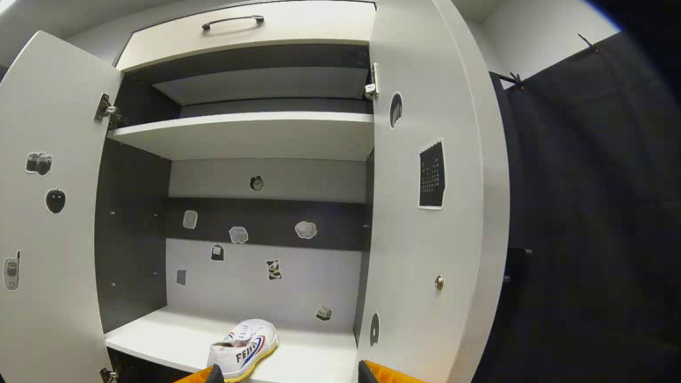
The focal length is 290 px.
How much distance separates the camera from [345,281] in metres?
0.611

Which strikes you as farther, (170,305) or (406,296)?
(170,305)

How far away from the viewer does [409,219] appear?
0.682ft

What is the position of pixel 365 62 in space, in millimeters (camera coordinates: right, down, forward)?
(60, -283, 487)

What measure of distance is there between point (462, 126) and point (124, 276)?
62.1cm

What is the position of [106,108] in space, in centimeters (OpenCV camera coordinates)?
(-40.3, -20.0, 35.4)

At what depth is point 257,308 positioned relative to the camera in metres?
0.586

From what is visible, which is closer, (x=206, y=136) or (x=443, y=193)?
(x=443, y=193)

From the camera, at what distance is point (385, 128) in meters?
0.307

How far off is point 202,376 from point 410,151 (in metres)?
0.222

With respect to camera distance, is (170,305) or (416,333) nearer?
(416,333)

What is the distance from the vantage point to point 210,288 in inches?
23.07

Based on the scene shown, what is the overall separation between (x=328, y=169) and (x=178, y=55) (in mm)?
431

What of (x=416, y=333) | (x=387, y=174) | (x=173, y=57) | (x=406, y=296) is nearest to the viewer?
(x=416, y=333)

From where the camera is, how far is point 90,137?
327 millimetres

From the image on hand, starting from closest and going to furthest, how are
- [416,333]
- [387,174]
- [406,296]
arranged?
[416,333]
[406,296]
[387,174]

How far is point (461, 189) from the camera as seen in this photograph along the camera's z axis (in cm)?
13.0

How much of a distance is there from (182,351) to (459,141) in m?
0.521

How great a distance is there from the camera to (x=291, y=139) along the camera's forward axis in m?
0.499

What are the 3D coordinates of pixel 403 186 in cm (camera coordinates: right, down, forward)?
(5.3, -0.6, 22.9)

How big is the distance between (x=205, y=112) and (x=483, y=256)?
734mm

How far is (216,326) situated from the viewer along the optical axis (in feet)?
1.624

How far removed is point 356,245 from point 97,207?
0.551m
